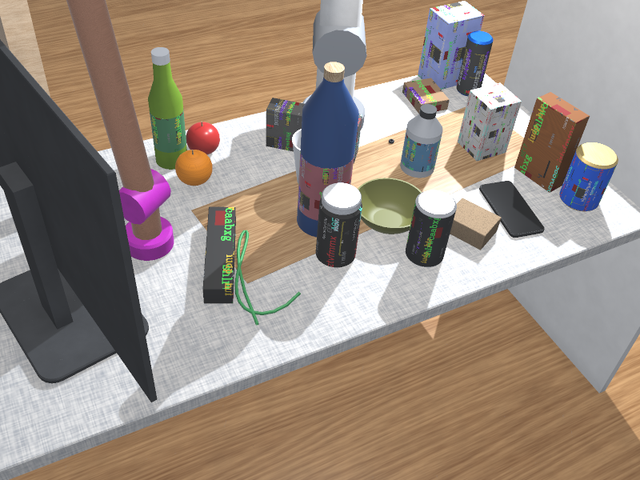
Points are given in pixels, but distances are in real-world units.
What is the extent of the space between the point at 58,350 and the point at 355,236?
480 millimetres

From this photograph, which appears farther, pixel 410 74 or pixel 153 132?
pixel 410 74

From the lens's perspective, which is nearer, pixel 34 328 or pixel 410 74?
pixel 34 328

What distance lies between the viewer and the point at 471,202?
4.398 feet

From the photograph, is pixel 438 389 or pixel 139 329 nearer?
pixel 139 329

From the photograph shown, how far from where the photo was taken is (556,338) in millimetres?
1919

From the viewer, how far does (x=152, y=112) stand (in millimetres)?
1273

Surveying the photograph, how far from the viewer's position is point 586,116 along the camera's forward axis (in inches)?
50.07

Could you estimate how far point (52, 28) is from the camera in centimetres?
290.5

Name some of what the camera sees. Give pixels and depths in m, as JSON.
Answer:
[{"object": "jar", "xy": [338, 225], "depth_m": 1.125}, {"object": "box", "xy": [220, 256], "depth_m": 1.157}]

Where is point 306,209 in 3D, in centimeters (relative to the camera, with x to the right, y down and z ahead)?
(-2.4, -5.2, 121.8)

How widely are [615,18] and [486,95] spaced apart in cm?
33.4

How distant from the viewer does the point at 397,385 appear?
1805 mm

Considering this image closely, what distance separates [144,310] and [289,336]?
0.751ft

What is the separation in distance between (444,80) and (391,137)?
0.22m

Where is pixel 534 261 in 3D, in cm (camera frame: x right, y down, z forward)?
(37.0, 3.6, 124.1)

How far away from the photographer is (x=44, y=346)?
3.429 ft

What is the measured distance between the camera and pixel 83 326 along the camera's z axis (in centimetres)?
107.6
